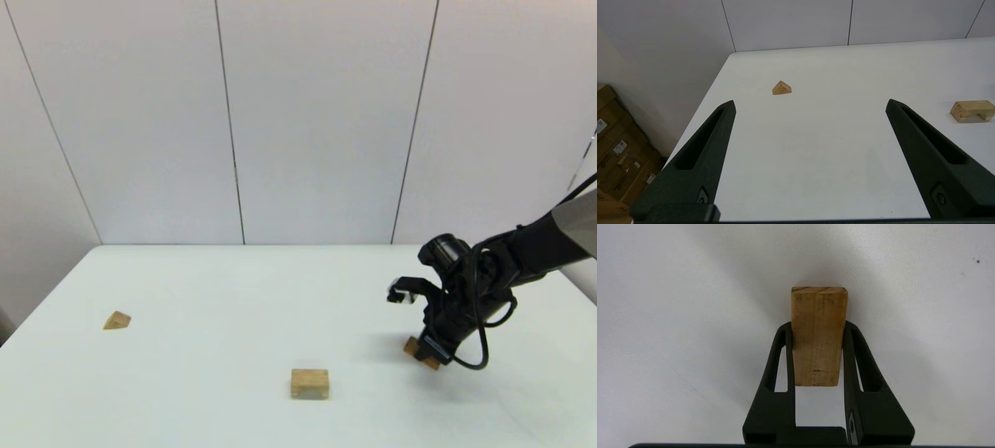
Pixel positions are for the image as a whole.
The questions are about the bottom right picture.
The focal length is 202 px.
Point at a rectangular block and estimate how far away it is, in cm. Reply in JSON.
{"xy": [818, 336], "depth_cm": 13.4}
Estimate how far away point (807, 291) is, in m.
0.122
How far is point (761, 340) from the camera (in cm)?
12.8
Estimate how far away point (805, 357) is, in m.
0.142
